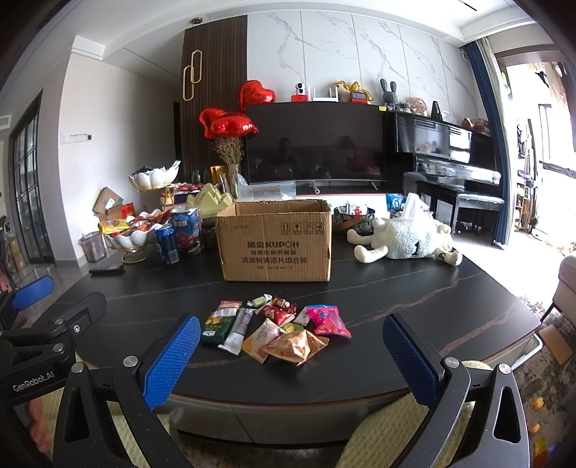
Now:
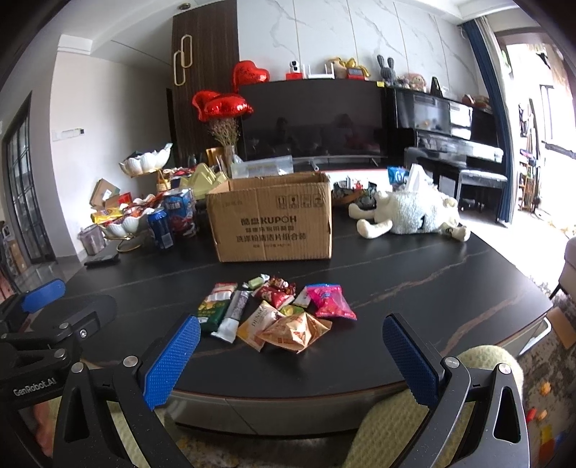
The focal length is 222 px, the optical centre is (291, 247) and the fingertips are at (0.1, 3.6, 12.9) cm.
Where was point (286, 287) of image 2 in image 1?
[287, 306]
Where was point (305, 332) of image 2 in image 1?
[304, 347]
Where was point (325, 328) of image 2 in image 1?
[323, 344]
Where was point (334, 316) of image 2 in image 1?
[331, 333]
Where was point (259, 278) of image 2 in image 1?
[263, 298]
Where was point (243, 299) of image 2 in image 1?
[248, 316]
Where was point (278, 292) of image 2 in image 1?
[280, 311]
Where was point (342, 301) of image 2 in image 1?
[338, 320]
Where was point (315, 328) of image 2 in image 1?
[314, 343]
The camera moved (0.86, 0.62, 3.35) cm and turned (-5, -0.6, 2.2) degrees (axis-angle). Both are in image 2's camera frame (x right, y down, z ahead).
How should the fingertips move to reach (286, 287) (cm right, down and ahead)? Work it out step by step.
Same point in image 1: (287, 306)
Lens distortion: small
With the camera's turn undone = (287, 306) rotated by (5, 0.6, -2.2) degrees = (291, 286)
Parallax in x = 291 - 286 = 5 px, too small to triangulate
Estimated depth: about 35.6 cm
Right of the camera = (x - centre x) * depth / focal length = (286 - 291) * 35.6 / 222 = -0.8 cm
Down from the camera = (y - centre y) * depth / focal length = (287 - 247) * 35.6 / 222 = 6.4 cm
From the fingertips = (right, down, depth) - fingertips = (-0.8, 6.4, 35.6) - (0.1, 3.6, 12.9) = (-0.9, 2.8, 22.7) cm
Between the fingers? no
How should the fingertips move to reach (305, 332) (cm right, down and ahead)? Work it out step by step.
Same point in image 1: (304, 347)
Lens distortion: small
With the camera's turn undone = (304, 347) rotated by (5, 0.6, -2.2) degrees = (309, 324)
Parallax in y = 324 - 332 = -8 px, too small to triangulate
Estimated depth: about 24.8 cm
Right of the camera: about 1.6 cm
Down from the camera: about 10.0 cm
From the fingertips = (right, down, depth) - fingertips = (1.6, 10.0, 24.8) - (0.1, 3.6, 12.9) = (1.5, 6.4, 11.9) cm
Between the fingers? no
